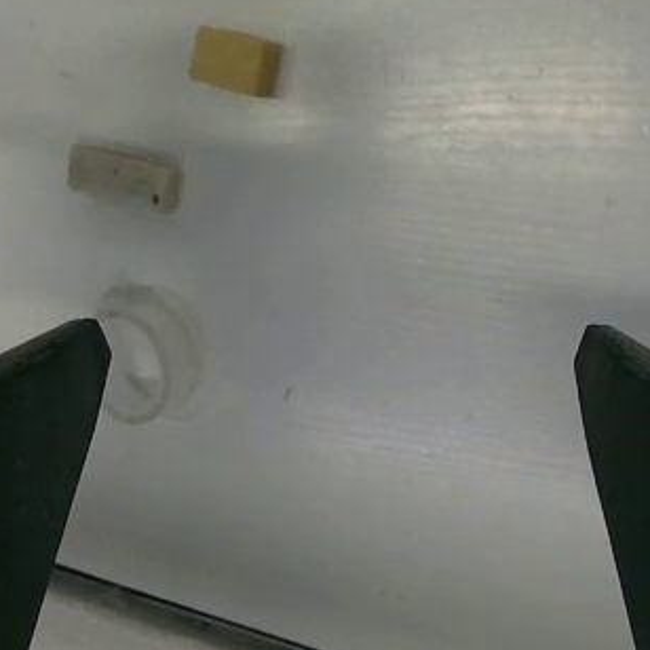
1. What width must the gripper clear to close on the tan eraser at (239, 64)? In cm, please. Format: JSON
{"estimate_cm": 2.2}
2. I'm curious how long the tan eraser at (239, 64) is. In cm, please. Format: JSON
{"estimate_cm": 3.5}
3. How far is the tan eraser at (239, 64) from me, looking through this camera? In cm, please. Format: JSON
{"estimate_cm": 32.4}
